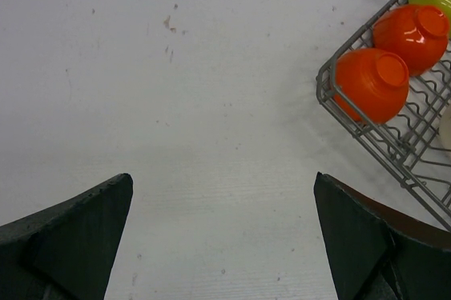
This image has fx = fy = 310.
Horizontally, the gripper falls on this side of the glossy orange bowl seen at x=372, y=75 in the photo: left
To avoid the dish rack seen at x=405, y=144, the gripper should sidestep left.
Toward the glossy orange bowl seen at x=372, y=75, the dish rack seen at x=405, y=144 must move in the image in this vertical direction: up.
